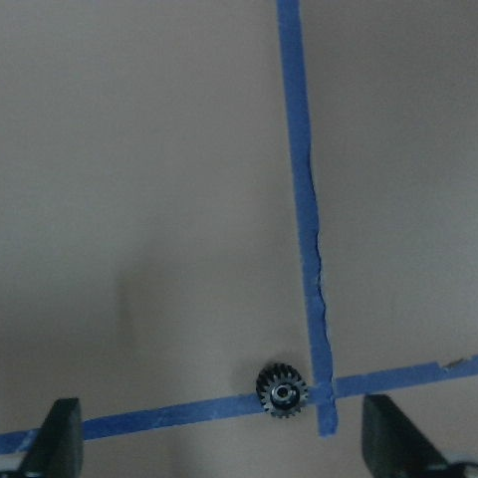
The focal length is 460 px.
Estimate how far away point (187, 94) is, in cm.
19.9
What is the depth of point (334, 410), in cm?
21.6
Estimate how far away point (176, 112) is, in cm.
19.9
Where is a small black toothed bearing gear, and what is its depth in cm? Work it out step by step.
Position in the image: (281, 387)
Opposite edges: (269, 365), (294, 414)
Apparent span = sqrt((294 - 269)^2 + (414 - 365)^2) = 55 px
Physical span ≈ 2.5 cm
Distance = focal length * physical span / apparent span = 460 * 2.5 / 55 = 20.9 cm
